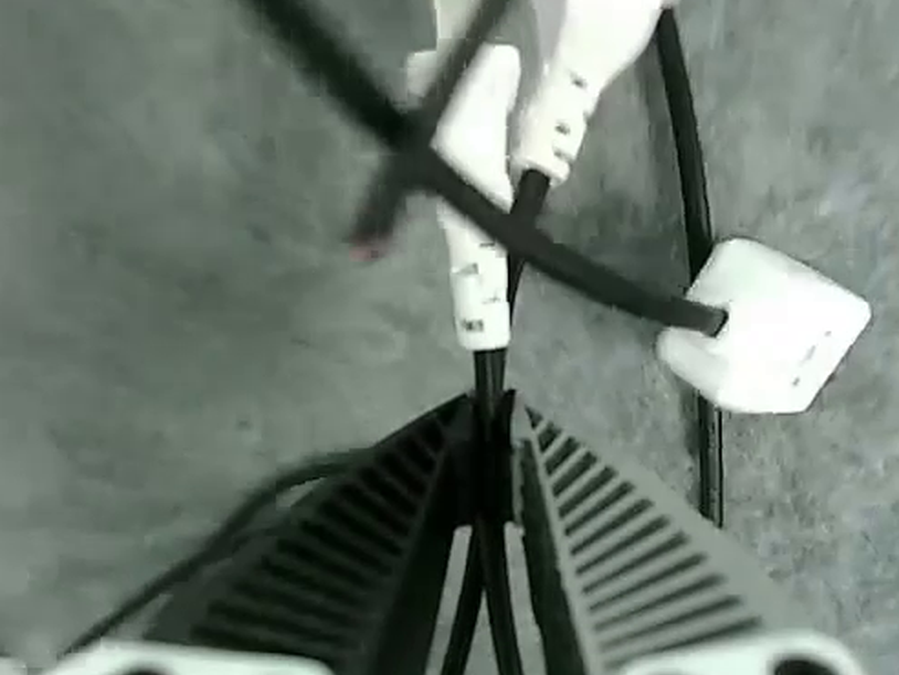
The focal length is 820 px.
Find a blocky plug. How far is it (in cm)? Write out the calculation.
Location: (766, 332)
Endpoints: (715, 405), (804, 264)
Size in the image = √((804 - 715)² + (405 - 264)²) = 167 px
Actual size ≈ 3.3 cm
Distance from the camera = focal length × actual size / size in the image = 820 × 3.3 / 167 = 16.2 cm
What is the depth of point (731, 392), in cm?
16.8
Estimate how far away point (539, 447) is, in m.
0.11
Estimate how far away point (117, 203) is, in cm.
21.9
